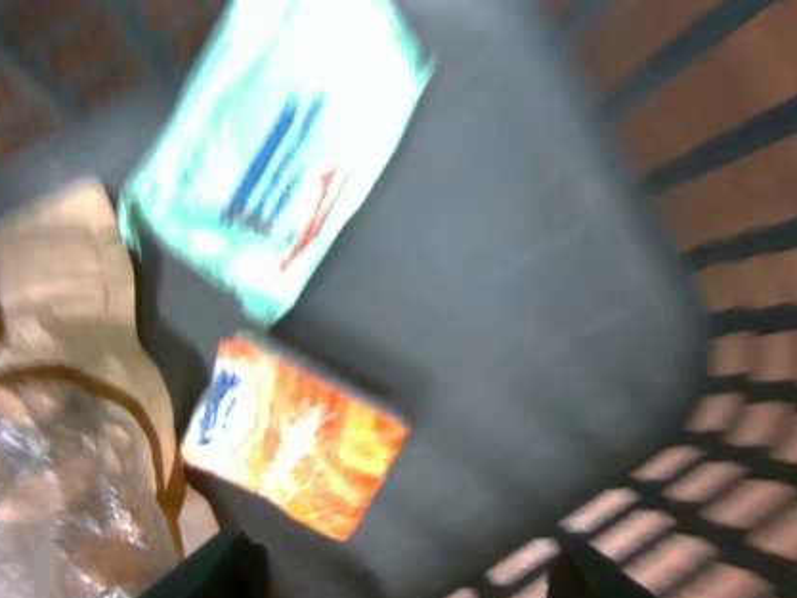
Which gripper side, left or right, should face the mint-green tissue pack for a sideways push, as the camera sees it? left
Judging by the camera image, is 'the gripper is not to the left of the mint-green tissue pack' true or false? true
